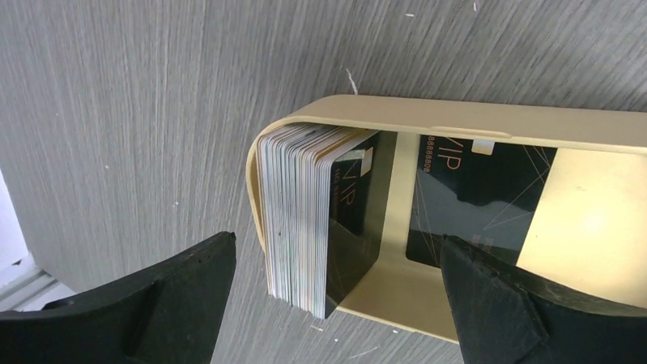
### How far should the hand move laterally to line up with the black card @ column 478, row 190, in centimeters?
6.4cm right.

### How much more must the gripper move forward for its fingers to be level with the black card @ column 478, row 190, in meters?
0.022m.

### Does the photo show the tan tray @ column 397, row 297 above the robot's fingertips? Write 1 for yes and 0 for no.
0.

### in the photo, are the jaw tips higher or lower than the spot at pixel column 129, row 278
Higher.

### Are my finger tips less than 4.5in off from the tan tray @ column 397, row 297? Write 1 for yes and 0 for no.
1

